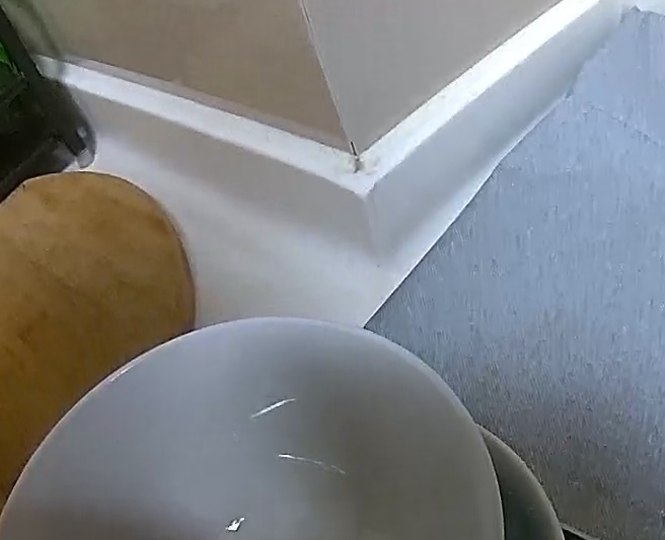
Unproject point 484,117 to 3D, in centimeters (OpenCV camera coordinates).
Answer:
(6.9, -7.3, 35.0)

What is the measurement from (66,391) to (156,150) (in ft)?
0.591

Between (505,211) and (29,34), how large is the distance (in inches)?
15.16

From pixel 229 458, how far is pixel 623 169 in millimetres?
247

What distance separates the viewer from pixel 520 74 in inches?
13.98

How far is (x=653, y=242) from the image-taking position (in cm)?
30.8

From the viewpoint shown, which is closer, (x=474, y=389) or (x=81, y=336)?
(x=474, y=389)

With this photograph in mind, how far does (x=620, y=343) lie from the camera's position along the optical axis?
0.280 m

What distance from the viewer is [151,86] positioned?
44.7cm

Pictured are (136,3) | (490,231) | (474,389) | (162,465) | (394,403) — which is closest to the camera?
(394,403)

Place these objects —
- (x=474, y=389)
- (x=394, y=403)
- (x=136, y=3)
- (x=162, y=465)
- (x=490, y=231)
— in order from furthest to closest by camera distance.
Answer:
(x=136, y=3) → (x=490, y=231) → (x=474, y=389) → (x=162, y=465) → (x=394, y=403)

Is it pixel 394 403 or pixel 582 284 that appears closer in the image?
pixel 394 403

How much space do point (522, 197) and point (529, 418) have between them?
114mm

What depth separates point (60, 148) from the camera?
525 millimetres

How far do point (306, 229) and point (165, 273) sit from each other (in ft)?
0.242

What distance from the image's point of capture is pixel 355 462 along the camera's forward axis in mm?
160

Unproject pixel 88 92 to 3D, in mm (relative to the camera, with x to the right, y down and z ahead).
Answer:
(-167, -124, 493)

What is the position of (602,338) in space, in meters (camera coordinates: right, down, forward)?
(0.105, 0.025, 0.285)

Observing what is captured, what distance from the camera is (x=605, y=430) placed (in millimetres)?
257

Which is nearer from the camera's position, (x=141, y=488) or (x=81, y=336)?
(x=141, y=488)

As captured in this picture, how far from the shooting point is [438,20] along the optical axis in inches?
12.75

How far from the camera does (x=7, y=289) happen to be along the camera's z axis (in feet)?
1.387

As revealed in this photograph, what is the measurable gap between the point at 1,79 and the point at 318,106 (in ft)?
0.892
